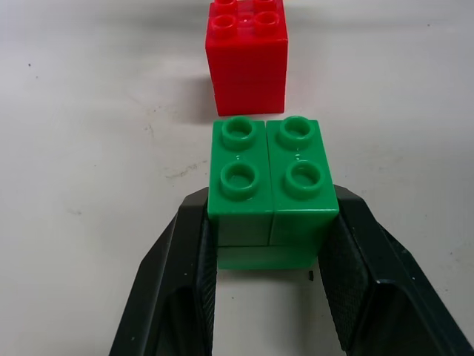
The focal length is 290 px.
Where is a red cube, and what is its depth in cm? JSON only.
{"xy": [247, 55], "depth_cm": 10.9}
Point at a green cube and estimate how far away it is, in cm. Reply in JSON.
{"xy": [268, 182], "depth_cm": 7.6}
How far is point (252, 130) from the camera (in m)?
0.09
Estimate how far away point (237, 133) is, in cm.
9.1
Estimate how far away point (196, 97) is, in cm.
14.7
